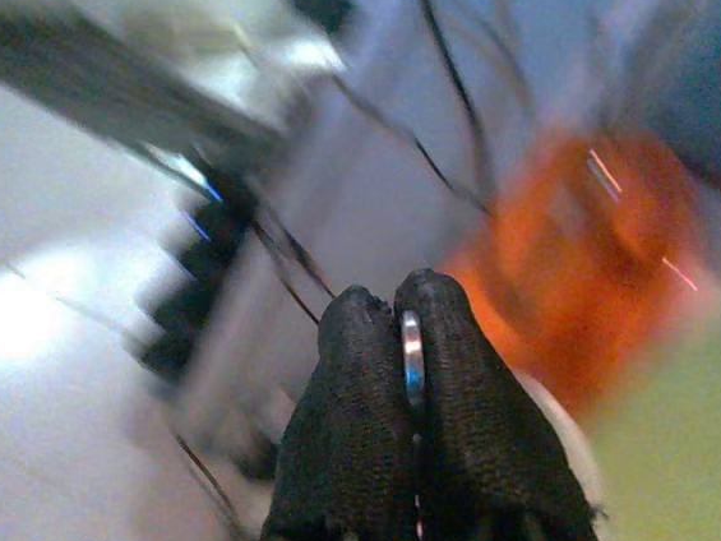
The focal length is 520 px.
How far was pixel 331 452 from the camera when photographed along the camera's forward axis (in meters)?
0.060

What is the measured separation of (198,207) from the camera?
26.00 inches

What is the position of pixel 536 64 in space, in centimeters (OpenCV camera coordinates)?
(15.6, -18.2, 45.7)

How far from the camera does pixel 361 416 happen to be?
0.063 meters

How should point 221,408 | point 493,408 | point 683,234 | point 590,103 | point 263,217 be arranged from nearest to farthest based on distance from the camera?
1. point 493,408
2. point 683,234
3. point 590,103
4. point 263,217
5. point 221,408

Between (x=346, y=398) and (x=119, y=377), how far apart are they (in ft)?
2.745

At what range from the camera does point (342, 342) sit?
76 mm

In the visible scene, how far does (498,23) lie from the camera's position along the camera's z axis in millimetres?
447

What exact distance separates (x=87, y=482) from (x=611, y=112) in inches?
28.78

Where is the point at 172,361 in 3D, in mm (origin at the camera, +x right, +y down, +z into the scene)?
(-279, 137, 762)

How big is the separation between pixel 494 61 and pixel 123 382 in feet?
2.271

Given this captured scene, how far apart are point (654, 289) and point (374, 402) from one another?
279mm

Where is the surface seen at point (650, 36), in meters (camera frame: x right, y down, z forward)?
(0.244, -0.197, 0.435)

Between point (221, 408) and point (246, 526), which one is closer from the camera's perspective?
point (246, 526)

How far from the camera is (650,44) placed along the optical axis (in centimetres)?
43.5

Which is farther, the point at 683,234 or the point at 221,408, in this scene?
the point at 221,408

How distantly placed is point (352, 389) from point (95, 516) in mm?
704

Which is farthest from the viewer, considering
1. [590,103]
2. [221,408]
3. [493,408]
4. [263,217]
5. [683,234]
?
[221,408]

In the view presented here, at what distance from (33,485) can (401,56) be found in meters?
0.654

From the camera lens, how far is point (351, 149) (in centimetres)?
51.3

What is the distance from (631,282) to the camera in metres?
0.309

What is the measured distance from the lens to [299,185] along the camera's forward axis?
53.5 centimetres

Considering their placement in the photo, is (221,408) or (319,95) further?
(221,408)
